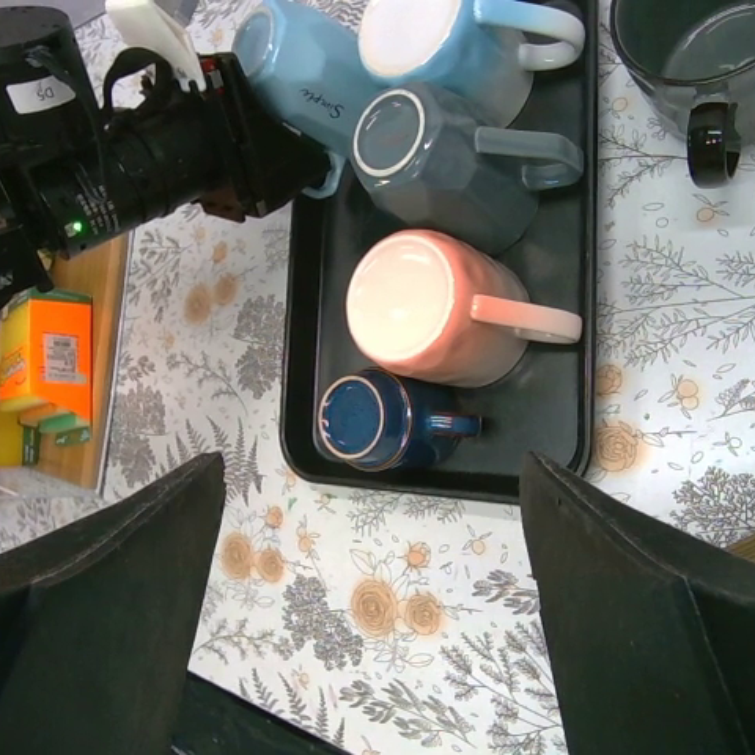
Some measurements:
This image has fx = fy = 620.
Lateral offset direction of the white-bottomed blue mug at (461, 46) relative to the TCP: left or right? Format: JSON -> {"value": "right"}
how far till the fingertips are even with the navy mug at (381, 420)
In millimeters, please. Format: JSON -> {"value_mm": 133}
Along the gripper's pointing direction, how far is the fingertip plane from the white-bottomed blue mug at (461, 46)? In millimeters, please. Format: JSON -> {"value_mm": 289}
